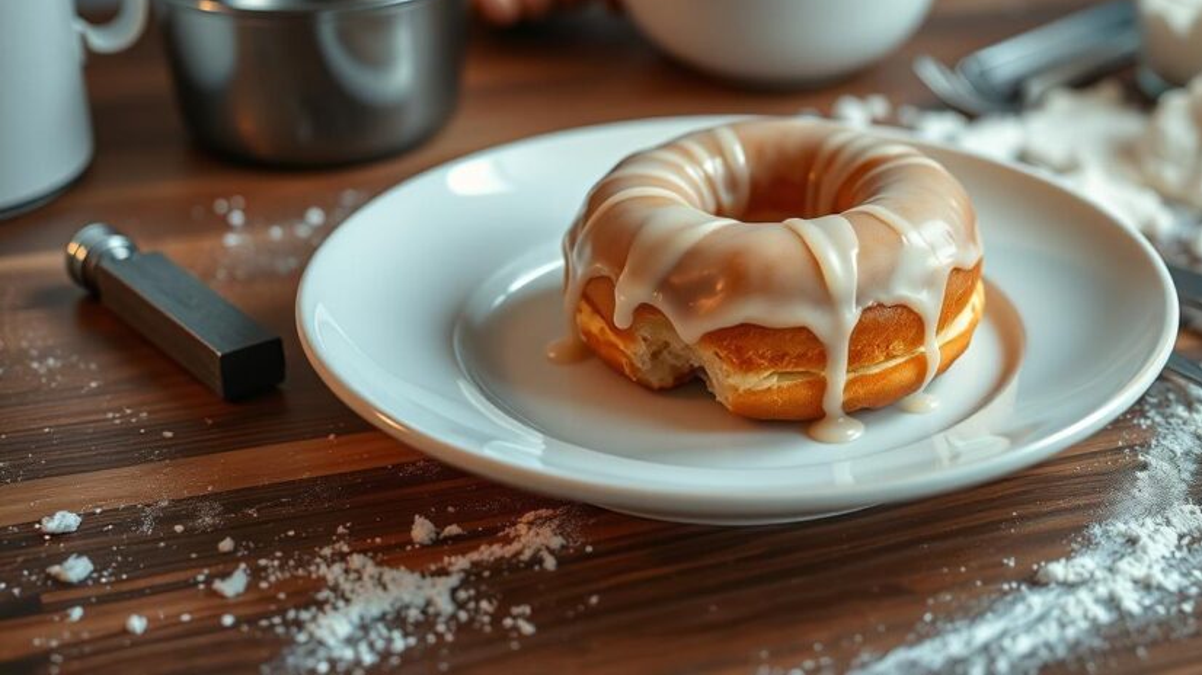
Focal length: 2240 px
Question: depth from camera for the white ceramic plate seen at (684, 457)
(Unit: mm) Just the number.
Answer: 572

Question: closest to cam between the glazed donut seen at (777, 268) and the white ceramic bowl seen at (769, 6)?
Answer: glazed donut

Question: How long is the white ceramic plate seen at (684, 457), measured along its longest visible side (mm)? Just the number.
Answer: 231

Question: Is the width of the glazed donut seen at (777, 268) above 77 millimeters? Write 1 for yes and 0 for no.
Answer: 1

